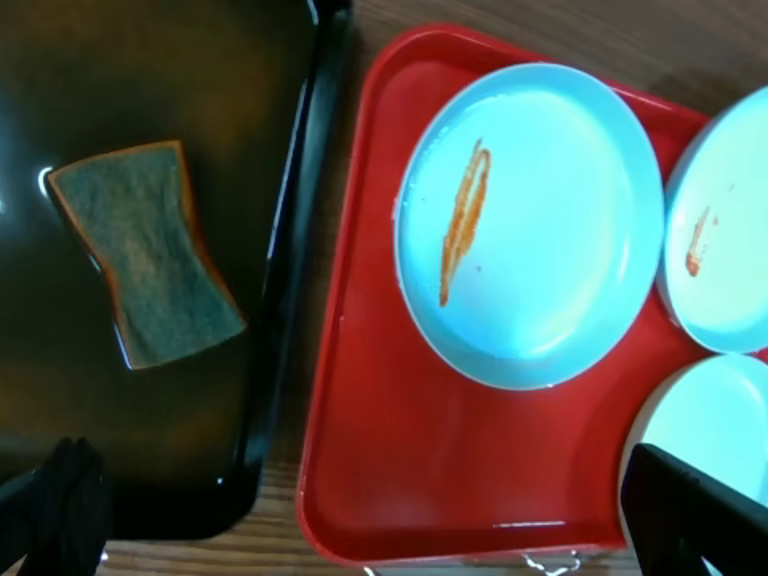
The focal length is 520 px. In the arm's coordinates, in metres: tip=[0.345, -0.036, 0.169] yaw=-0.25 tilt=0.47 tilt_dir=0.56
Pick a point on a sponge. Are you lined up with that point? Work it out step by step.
Sponge: at (120, 191)
Going straight down, the gripper lands at: (246, 313)
Offset right in the image ≈ -0.052 m
Offset up in the image ≈ 0.057 m
Image right, in the arm's axes = (cos(yaw), sin(yaw)) = (cos(-0.25), sin(-0.25)) = (0.969, -0.247)
Image up, in the arm's axes = (-sin(yaw), cos(yaw)) = (0.247, 0.969)
Move = offset right · image right + offset up · image up = -0.052 · (0.969, -0.247) + 0.057 · (0.247, 0.969) = (-0.036, 0.068) m
New position = tip + move = (0.345, -0.036) + (-0.036, 0.068) = (0.309, 0.032) m
Distance to move = √((-0.036)² + 0.068²) = 0.077 m
Lined up (within 0.02 m)? 0.077 ≥ 0.02, so no
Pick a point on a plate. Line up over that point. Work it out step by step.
Plate: at (527, 245)
Going straight down, the gripper lands at: (246, 313)
Offset right in the image ≈ 0.168 m
Offset up in the image ≈ 0.034 m
Image right, in the arm's axes = (cos(yaw), sin(yaw)) = (cos(-0.25), sin(-0.25)) = (0.969, -0.247)
Image up, in the arm's axes = (-sin(yaw), cos(yaw)) = (0.247, 0.969)
Move = offset right · image right + offset up · image up = 0.168 · (0.969, -0.247) + 0.034 · (0.247, 0.969) = (0.171, -0.009) m
New position = tip + move = (0.345, -0.036) + (0.171, -0.009) = (0.516, -0.045) m
Distance to move = √(0.171² + (-0.009)²) = 0.171 m
Lined up already (within 0.02 m)? 0.171 ≥ 0.02, so no
